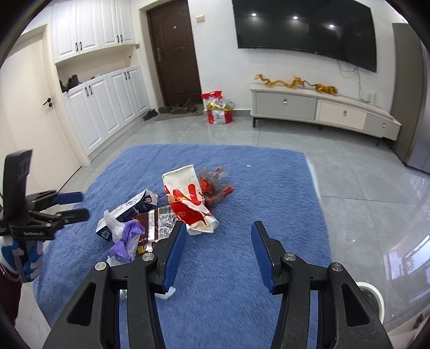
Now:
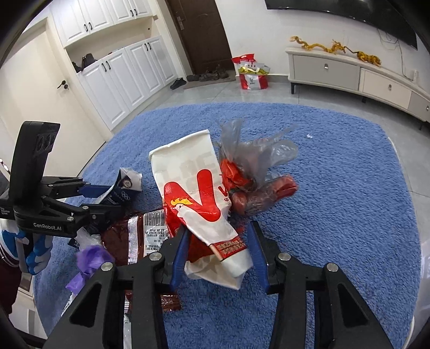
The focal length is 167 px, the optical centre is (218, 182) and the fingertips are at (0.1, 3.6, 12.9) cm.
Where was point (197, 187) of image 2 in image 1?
[188, 192]
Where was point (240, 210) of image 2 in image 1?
[208, 201]
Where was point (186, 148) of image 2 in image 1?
[182, 173]
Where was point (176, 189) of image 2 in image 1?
[178, 193]
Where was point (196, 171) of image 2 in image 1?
[187, 184]
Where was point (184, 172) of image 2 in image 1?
[181, 185]
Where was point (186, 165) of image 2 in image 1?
[182, 182]
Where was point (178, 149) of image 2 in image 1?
[178, 174]
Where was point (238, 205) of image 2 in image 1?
[208, 200]
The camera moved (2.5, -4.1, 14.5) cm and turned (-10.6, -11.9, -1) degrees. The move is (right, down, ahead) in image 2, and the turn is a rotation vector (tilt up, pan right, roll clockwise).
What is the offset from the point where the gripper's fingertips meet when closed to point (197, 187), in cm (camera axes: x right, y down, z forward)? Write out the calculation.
Same point in image 1: (188, 192)
Lens distortion: small
Corrected for the turn = (188, 192) rotated by (10.6, 11.9, 1) degrees = (223, 161)
Parallax in x = 223 - 197 = 26 px
Pixels from centre = 223 - 218 = 5 px
Depth = (focal length * move right - pixels from centre * move ahead) / parallax = (167 * 2.5 - 5 * 14.5) / 26 = (417.5 - 72.5) / 26 = 345 / 26 = 13.3 cm
Right of the camera = (x - centre x) * depth / focal length = (197 - 218) * 13.3 / 167 = -1.7 cm
Down from the camera = (y - centre y) * depth / focal length = (187 - 182) * 13.3 / 167 = 0.4 cm
Offset = (right, down, depth) - fingertips = (-1.7, 0.4, 13.3) - (0.1, 3.6, 12.9) = (-1.8, -3.2, 0.4) cm
Between the fingers? no
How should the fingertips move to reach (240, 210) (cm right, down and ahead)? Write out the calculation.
Same point in image 1: (208, 201)
Lens distortion: small
Corrected for the turn = (208, 201) rotated by (10.6, 11.9, 1) degrees = (243, 170)
Parallax in y = 170 - 210 = -40 px
Pixels from centre = 170 - 182 = -12 px
Depth = (focal length * move down - pixels from centre * move ahead) / parallax = (167 * (-4.1) - (-12) * 14.5) / (-40) = (-684.7 - (-174)) / (-40) = -510.7 / (-40) = 12.8 cm
Right of the camera = (x - centre x) * depth / focal length = (240 - 218) * 12.8 / 167 = 1.7 cm
Down from the camera = (y - centre y) * depth / focal length = (210 - 182) * 12.8 / 167 = 2.1 cm
Offset = (right, down, depth) - fingertips = (1.7, 2.1, 12.8) - (0.1, 3.6, 12.9) = (1.6, -1.5, -0.1) cm
Between the fingers? maybe
